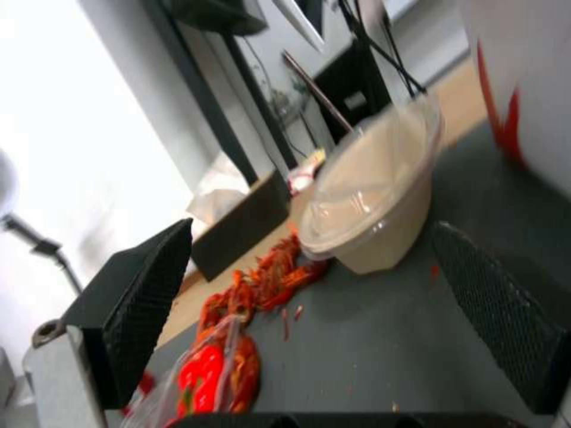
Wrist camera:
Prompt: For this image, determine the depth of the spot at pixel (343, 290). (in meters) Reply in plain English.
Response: Its depth is about 0.308 meters.

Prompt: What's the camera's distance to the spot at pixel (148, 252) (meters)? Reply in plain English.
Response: It's roughly 0.091 meters from the lens.

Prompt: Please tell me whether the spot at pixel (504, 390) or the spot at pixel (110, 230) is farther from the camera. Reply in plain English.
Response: The spot at pixel (110, 230) is more distant.

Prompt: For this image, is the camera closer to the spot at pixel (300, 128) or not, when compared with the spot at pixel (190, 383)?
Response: no

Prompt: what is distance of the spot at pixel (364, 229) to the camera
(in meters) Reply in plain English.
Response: Roughly 0.251 meters from the viewpoint.

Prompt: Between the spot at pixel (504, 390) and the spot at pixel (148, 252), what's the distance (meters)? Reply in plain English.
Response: That's roughly 0.196 meters.

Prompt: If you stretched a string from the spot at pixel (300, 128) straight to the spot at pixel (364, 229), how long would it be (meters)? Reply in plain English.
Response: It comes to 1.766 meters.

